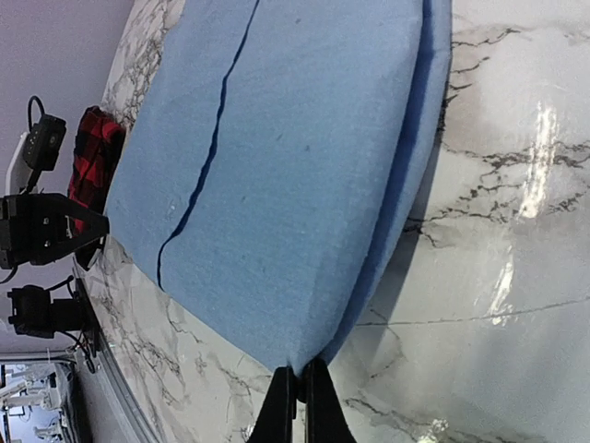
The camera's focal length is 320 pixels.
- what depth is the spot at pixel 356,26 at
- 121 millimeters
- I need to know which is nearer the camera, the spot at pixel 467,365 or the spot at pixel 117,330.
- the spot at pixel 467,365
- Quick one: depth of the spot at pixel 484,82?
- 91 millimeters
